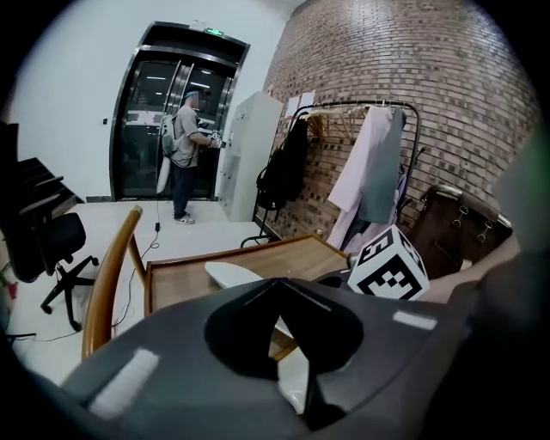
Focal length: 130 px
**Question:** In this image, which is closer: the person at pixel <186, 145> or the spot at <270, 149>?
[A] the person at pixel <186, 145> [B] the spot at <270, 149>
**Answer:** A

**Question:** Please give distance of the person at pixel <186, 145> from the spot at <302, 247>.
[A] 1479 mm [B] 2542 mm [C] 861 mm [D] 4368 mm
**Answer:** A

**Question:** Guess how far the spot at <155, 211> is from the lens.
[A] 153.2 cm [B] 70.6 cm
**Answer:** A

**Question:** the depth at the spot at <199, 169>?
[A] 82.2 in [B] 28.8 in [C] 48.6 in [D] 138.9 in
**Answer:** A

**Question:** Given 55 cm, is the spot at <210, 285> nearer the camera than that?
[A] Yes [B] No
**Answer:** A

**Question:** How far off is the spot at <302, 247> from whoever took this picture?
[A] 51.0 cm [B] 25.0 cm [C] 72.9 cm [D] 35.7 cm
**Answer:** A

